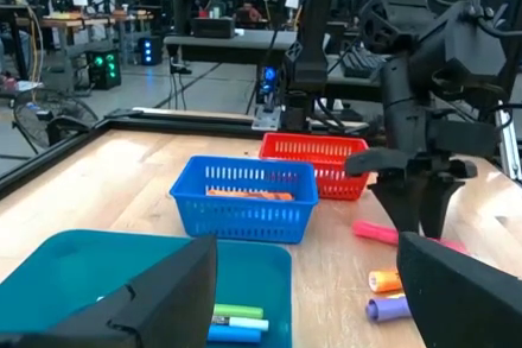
In a swap of the blue marker located at (222, 334) and the orange marker located at (386, 282), is the blue marker located at (222, 334)'s trip across the image toward the right or left?
Options: left | right
Answer:
right
If the gripper needs to retreat from the orange marker located at (386, 282), does it go left or right from the camera's viewpoint?
Options: left | right
Answer:
left
If the teal bin located at (84, 263) were pushed directly toward the centre of the photo, which way would it move in the image, right or left?
Options: right | left
Answer:
right
If a hand at the photo's centre retreats from the teal bin located at (84, 263), does it go right or left?
Options: right | left
Answer:
right
